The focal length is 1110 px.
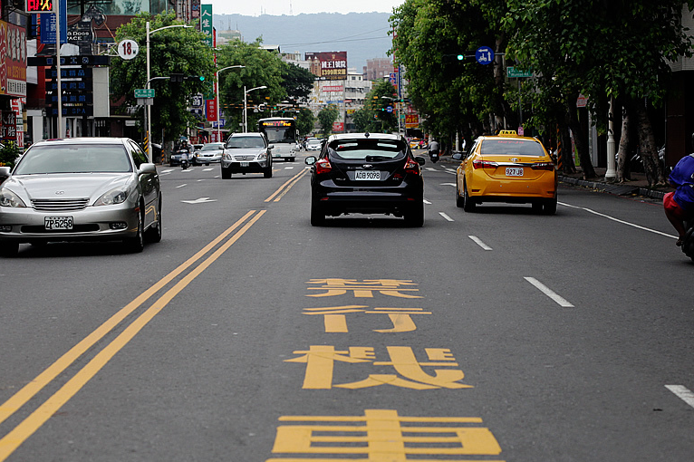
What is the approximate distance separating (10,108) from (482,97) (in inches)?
909

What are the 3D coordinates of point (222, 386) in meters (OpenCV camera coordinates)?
(-0.76, 0.94, 6.78)

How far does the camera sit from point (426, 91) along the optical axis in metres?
66.3

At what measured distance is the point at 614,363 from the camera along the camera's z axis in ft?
24.7

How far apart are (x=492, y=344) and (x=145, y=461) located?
365cm

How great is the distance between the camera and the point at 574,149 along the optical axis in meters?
57.9

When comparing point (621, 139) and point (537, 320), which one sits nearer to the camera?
point (537, 320)

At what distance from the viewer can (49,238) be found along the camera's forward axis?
14492mm

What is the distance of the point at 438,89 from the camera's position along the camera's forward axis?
2350 inches

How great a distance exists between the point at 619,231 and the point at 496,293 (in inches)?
340

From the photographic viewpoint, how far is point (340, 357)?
7.67 m

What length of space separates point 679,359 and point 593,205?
63.8 ft

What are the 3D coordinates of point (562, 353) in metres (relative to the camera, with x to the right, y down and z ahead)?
(1.53, 0.87, 7.87)

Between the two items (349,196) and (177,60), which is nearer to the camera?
(349,196)

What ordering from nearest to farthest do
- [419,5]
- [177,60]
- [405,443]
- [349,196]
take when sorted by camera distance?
[405,443], [349,196], [419,5], [177,60]

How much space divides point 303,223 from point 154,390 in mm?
13577

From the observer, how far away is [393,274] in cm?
1259

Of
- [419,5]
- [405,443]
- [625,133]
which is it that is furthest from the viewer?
[419,5]

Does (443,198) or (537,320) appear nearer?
(537,320)

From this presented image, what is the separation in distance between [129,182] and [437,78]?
44032 millimetres

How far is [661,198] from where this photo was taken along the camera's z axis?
29.3 meters

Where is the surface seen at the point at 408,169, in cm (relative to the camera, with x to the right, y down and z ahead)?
(104, -104, 1888)

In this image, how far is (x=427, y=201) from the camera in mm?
27338
